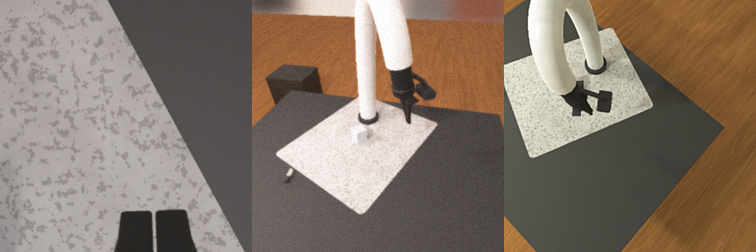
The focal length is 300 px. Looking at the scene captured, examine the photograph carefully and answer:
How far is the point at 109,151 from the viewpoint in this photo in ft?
0.824

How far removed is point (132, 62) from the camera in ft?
0.773

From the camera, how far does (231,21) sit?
8.76 inches

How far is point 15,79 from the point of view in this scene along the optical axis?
9.75 inches

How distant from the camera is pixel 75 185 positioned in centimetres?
26.0

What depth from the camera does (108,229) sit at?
10.41 inches

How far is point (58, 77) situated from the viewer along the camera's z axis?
24.4 cm

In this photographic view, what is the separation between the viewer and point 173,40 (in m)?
0.230

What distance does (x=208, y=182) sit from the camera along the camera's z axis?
0.813ft

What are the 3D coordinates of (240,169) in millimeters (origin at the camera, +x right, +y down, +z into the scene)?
(96, 36, 243)

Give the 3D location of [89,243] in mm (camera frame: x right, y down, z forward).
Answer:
(-33, 104, 269)
